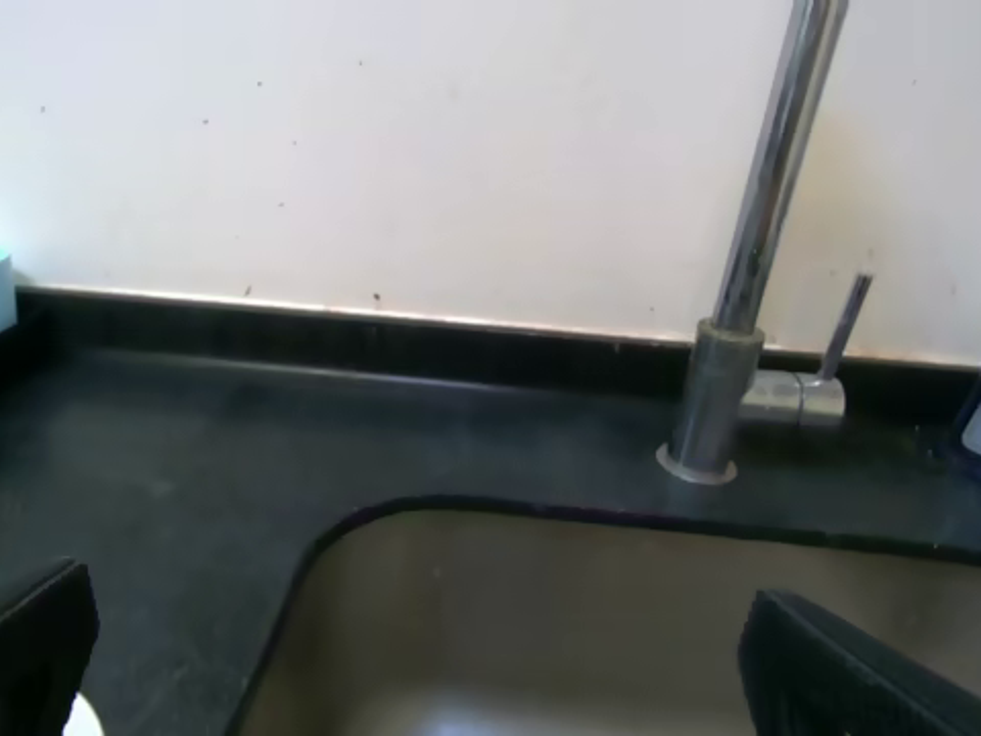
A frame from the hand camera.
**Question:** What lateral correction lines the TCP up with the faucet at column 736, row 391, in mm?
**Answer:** 172 mm to the right

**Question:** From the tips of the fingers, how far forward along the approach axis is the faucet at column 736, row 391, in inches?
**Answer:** 10.0 in

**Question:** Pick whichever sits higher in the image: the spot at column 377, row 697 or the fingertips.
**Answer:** the fingertips

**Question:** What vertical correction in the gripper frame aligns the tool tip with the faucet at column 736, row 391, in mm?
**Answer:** 107 mm down

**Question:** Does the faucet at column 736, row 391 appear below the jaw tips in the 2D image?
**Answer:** no

